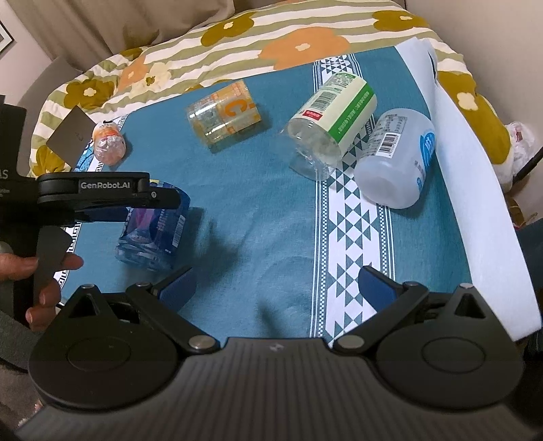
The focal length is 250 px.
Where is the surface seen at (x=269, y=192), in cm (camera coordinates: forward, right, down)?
(26.3, -0.5, -2.1)

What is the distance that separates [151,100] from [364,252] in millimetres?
968

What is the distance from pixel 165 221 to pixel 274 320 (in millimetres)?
138

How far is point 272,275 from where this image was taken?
22.5 centimetres

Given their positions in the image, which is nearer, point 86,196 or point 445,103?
point 86,196

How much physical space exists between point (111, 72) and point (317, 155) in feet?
5.388

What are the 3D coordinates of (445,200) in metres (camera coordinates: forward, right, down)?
(0.185, 0.149, -0.011)

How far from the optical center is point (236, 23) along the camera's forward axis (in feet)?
2.787

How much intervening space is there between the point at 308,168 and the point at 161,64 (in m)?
1.124

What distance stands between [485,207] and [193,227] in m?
0.278

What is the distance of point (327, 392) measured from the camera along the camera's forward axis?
4.1cm

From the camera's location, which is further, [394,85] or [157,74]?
[157,74]

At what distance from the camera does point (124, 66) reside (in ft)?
3.891

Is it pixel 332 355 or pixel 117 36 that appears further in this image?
pixel 117 36

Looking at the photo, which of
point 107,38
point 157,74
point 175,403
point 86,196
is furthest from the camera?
point 107,38

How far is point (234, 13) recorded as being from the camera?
0.943 meters

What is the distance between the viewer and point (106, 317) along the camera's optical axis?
61mm

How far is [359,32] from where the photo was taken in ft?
1.915

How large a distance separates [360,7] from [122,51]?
152.2 cm

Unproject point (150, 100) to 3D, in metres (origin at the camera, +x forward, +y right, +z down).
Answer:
(0.845, -0.492, -0.442)

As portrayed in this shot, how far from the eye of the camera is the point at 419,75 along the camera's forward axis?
0.234 m

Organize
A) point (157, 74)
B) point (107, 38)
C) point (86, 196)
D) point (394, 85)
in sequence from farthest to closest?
point (107, 38) → point (157, 74) → point (394, 85) → point (86, 196)

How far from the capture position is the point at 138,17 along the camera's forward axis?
3.416 ft
